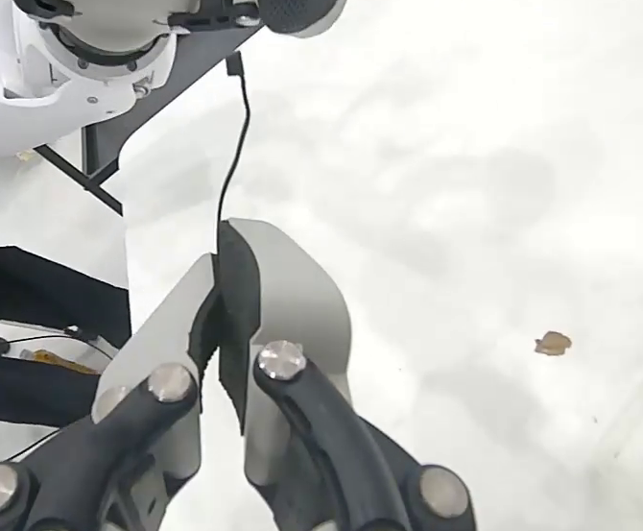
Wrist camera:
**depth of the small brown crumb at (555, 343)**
Approx. 23 cm.

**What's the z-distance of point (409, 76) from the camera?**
Approx. 35 cm.

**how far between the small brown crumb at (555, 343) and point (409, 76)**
Approx. 21 cm.

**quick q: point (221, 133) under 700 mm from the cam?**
Yep.

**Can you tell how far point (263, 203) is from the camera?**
Approx. 35 cm.

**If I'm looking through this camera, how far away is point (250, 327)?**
Approx. 10 cm.

